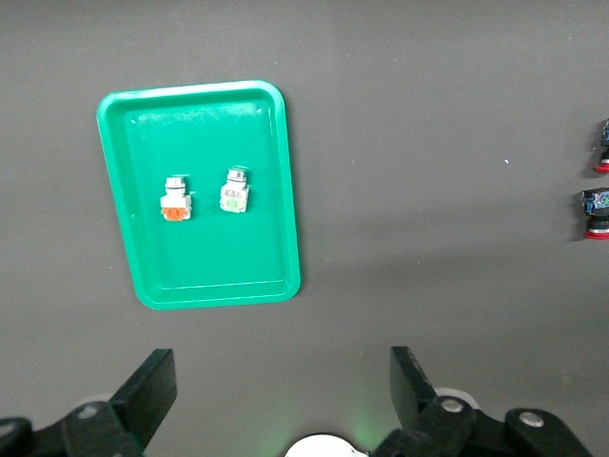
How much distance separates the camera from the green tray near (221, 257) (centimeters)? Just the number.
59.7
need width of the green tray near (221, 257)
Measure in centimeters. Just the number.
26.4
